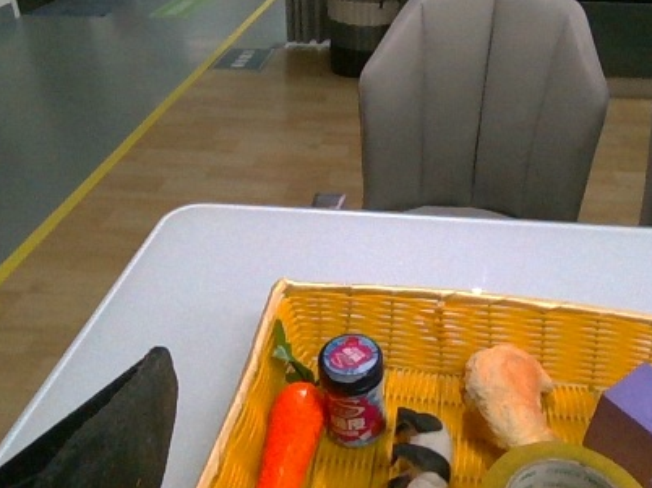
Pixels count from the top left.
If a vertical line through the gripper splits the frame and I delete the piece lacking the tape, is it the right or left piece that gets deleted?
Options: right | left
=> left
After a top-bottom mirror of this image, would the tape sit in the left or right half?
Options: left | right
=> right
